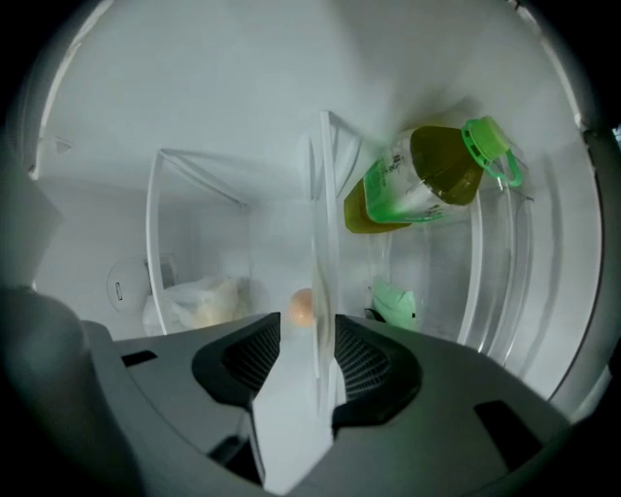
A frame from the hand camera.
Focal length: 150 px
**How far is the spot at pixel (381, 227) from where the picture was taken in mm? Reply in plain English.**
Roughly 260 millimeters from the viewpoint.

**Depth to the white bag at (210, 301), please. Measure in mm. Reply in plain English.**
255 millimeters, roughly.

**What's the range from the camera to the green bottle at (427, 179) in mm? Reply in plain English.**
Approximately 98 millimeters.

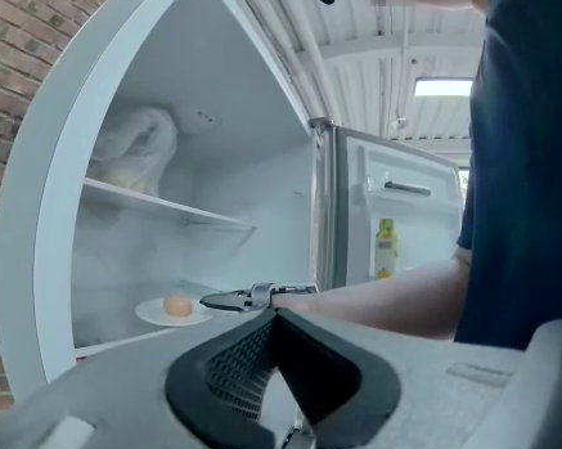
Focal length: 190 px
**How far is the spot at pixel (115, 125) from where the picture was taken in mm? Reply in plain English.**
Roughly 261 millimeters from the viewpoint.

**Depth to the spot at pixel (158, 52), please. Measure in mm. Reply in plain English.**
195 millimeters, roughly.

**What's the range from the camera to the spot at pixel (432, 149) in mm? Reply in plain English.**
Approximately 2409 millimeters.

